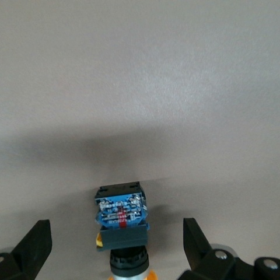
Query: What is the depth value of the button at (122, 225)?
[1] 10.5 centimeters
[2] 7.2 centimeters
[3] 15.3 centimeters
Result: 3
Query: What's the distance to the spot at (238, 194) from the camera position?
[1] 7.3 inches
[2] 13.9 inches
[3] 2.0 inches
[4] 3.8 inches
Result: 1
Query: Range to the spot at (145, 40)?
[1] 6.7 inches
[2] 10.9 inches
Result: 1
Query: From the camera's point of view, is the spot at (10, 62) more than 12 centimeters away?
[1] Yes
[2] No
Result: 1
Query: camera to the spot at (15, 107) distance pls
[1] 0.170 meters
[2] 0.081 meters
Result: 1
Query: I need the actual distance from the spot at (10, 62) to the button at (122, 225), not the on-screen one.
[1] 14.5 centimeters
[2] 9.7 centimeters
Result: 1
